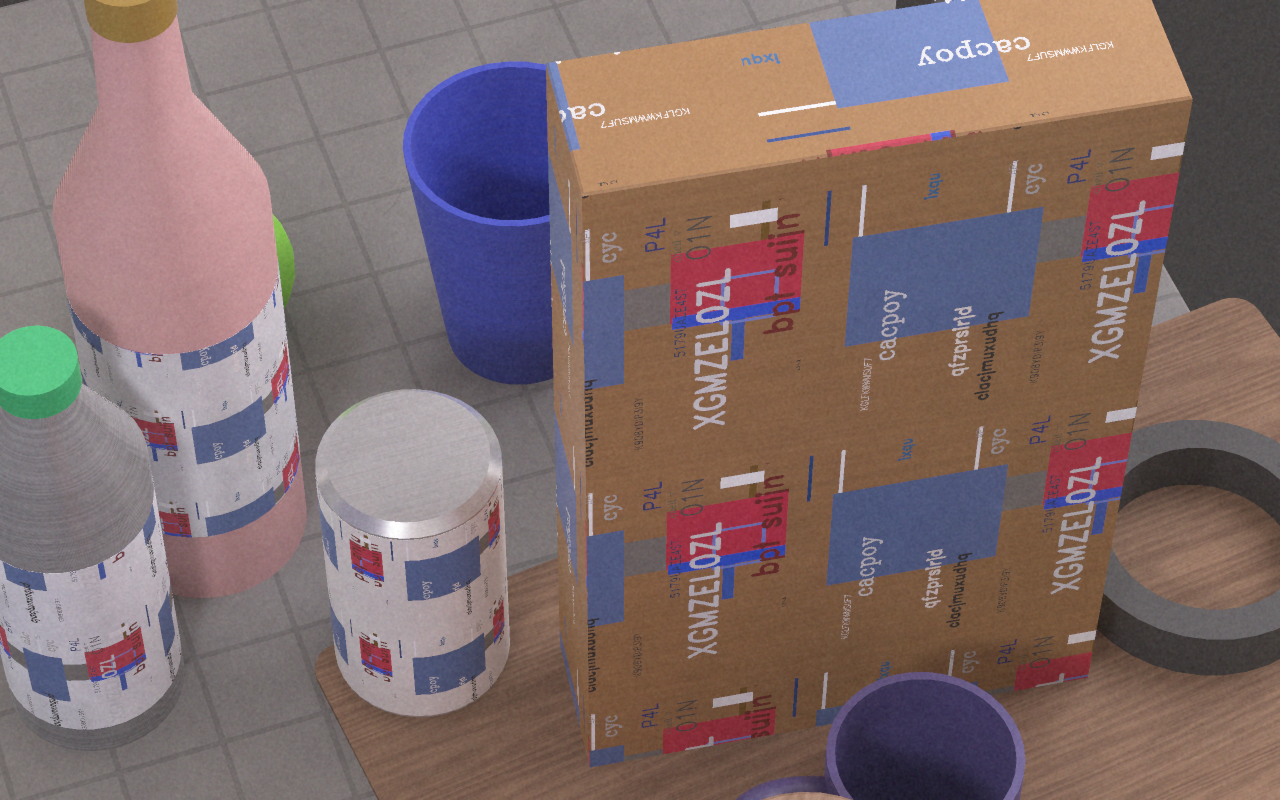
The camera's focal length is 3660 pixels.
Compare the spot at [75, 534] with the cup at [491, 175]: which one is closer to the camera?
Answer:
the spot at [75, 534]
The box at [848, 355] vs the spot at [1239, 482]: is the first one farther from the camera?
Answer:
nope
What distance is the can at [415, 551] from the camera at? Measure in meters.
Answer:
1.28 m
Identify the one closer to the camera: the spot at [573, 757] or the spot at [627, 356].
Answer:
the spot at [627, 356]
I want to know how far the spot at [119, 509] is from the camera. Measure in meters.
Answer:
1.26 m
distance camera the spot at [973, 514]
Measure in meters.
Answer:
1.28 m
